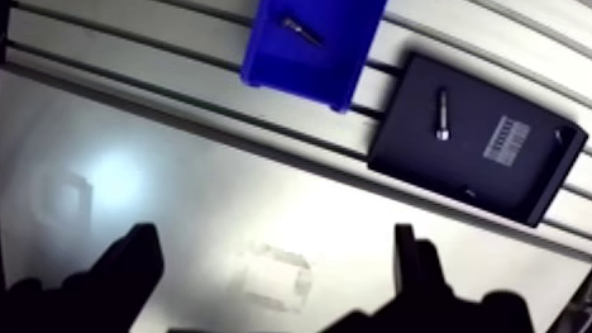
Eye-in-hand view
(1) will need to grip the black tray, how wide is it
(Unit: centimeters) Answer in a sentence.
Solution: I'd put it at 13.1 cm.
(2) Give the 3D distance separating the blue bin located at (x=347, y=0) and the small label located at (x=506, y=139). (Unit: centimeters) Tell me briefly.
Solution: 22.2 cm or so.
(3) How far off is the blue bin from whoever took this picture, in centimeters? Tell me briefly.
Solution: Maybe 44.9 cm.
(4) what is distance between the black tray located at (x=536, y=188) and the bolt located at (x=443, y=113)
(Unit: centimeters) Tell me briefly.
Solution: About 14.5 cm.
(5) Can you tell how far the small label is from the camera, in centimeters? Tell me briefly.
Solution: Around 50.6 cm.
